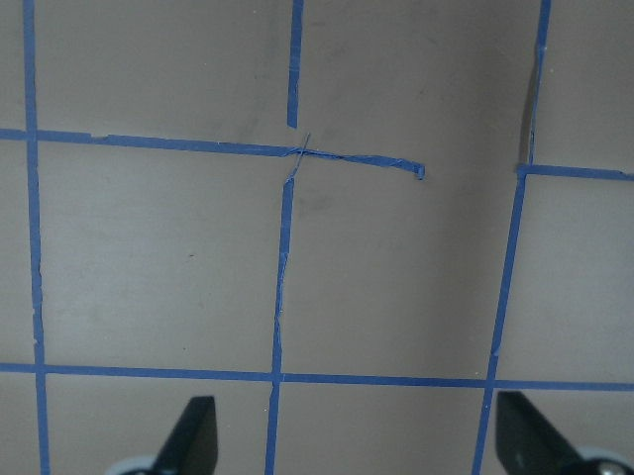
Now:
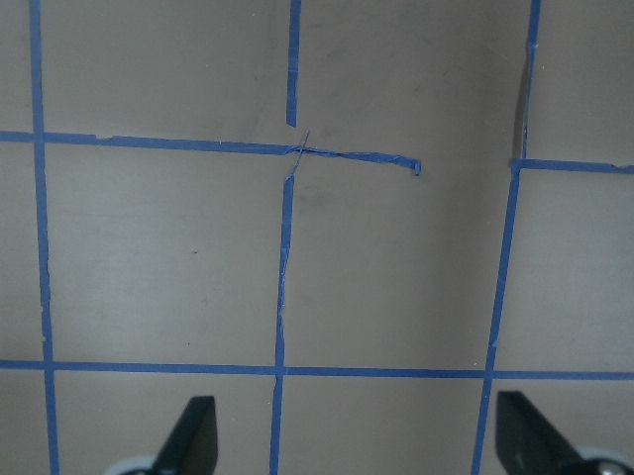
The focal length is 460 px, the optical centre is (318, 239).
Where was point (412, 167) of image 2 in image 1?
[415, 171]
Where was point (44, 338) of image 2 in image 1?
[35, 341]
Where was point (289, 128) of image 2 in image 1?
[290, 129]
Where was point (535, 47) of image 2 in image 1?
[544, 49]
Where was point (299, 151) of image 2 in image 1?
[300, 153]
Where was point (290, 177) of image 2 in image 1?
[290, 180]
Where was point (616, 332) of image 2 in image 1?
[621, 343]
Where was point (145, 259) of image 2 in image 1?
[140, 262]
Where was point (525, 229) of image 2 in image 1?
[530, 236]
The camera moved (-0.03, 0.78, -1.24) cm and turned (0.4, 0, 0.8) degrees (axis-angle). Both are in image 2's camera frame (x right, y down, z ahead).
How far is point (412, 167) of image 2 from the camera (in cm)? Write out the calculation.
Same point in image 1: (415, 171)
Lens distortion: small
With the camera's turn undone = (415, 171) rotated by (-0.4, 0, -0.8) degrees = (414, 173)
Parallax in y = 173 - 167 = 6 px, too small to triangulate
Estimated depth ≈ 47.6 cm
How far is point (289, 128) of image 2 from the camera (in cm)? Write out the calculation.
Same point in image 1: (290, 129)
Lens distortion: small
With the camera's turn undone = (290, 129) rotated by (-0.4, 0, -0.8) degrees = (289, 133)
Parallax in y = 133 - 128 = 5 px, too small to triangulate
Estimated depth ≈ 46.1 cm
